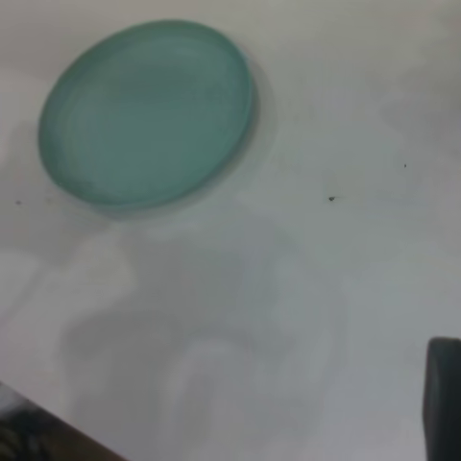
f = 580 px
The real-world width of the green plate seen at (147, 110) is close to 20.2 centimeters.
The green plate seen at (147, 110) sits 54.6 centimeters from the camera.
